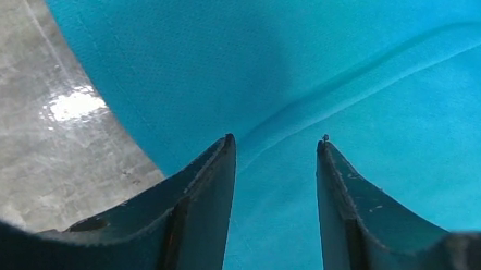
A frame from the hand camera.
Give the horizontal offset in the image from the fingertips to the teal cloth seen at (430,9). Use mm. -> right by 69
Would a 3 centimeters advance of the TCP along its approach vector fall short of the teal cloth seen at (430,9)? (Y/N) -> Y
